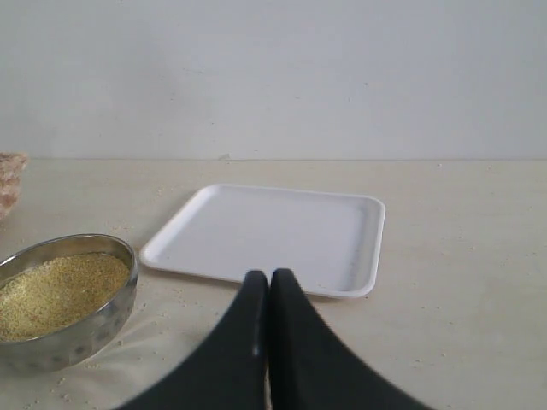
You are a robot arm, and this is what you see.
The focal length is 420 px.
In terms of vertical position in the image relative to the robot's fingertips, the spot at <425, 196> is further up.
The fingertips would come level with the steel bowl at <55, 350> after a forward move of 15.3cm.
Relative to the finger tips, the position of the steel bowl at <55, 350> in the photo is lower.
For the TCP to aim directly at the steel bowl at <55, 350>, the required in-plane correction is 15.7cm to the left and 15.1cm down.
